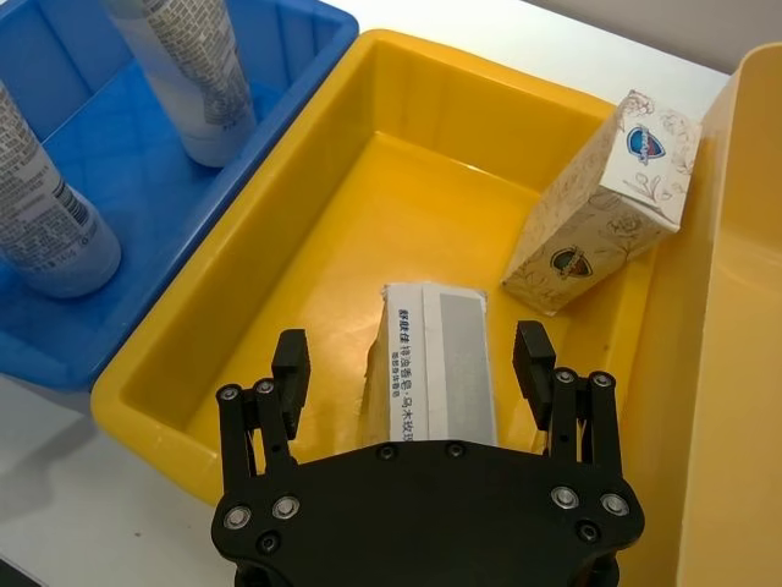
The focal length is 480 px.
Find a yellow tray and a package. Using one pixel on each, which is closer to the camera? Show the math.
Yellow tray: pixel (413, 165), depth ≈ 30.2 cm
Package: pixel (617, 198), depth ≈ 17.7 cm
Comparison: 17.7 < 30.2
Closer: package
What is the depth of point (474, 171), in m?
0.301
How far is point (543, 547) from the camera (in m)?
0.094
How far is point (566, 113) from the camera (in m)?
0.245
